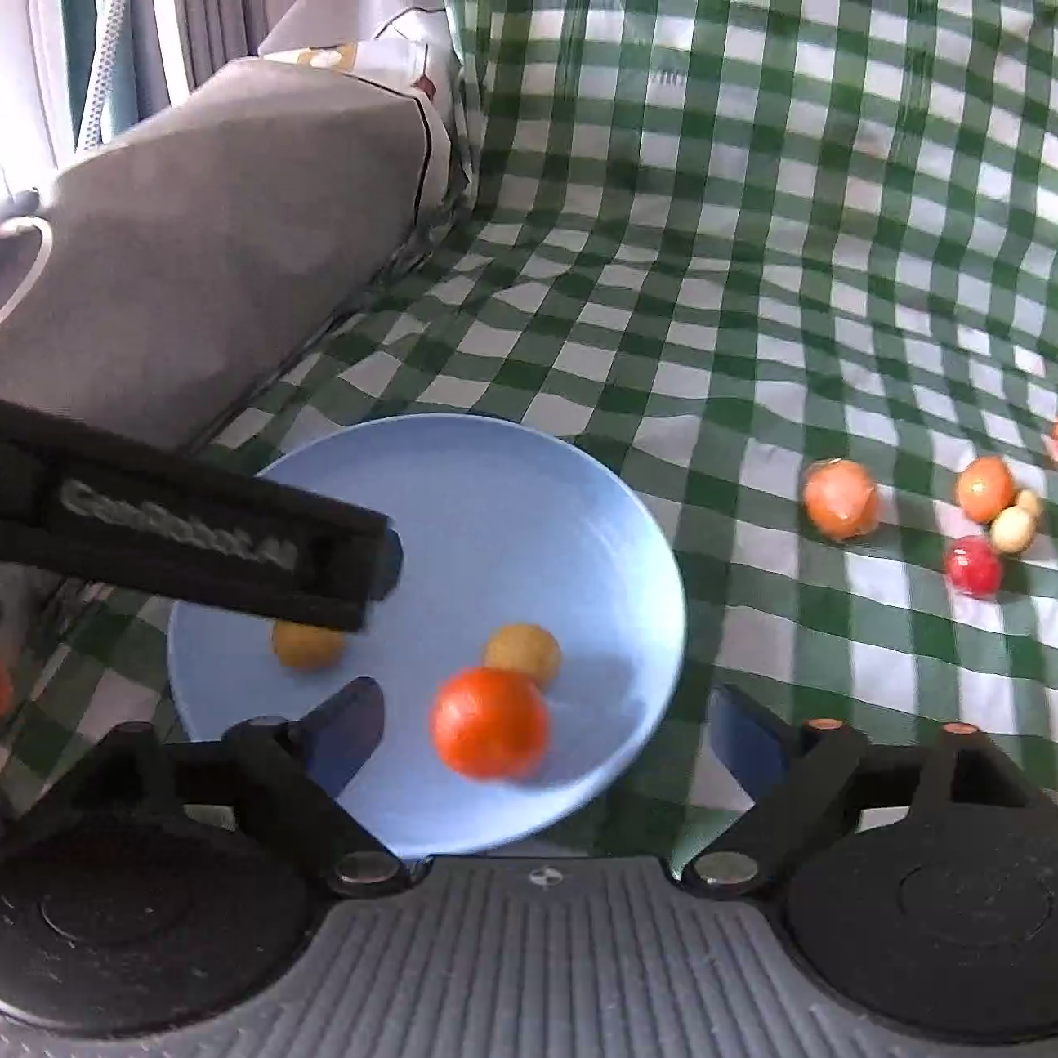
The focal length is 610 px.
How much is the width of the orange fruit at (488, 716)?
roughly 4.0 centimeters
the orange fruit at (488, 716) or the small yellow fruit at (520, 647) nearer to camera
the orange fruit
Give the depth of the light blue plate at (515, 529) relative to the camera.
roughly 25.9 centimeters
